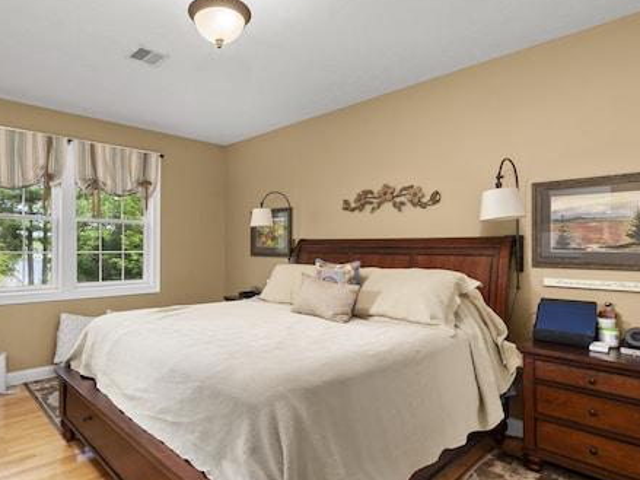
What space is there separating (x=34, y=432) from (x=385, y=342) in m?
2.44

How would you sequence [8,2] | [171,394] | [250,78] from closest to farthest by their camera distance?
[171,394]
[8,2]
[250,78]

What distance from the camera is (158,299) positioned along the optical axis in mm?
4511

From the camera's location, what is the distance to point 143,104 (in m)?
3.66

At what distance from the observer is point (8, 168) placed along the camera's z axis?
3.36 metres

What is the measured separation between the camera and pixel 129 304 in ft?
13.9

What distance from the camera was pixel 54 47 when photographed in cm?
255

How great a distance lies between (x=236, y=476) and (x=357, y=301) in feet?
5.46

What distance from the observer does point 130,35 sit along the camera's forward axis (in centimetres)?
248

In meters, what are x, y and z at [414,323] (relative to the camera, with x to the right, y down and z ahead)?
(0.56, 0.51, 2.57)

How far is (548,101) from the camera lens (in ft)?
9.53

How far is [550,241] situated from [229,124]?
10.4ft

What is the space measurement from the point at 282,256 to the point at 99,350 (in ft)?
8.08

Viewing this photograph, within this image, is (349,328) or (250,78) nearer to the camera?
(349,328)

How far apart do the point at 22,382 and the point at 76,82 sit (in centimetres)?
273

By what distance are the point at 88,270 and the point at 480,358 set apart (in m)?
3.68

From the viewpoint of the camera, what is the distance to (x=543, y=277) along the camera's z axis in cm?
290

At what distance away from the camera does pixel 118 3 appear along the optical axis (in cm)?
215

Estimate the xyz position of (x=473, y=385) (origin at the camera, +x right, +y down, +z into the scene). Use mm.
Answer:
(829, 809, 2391)

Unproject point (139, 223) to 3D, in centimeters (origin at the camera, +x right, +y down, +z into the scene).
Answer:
(-208, -18, 444)

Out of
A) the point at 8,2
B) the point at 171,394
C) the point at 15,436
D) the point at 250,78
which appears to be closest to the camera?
the point at 171,394

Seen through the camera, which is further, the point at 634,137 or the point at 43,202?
the point at 43,202

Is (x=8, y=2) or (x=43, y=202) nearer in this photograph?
(x=8, y=2)
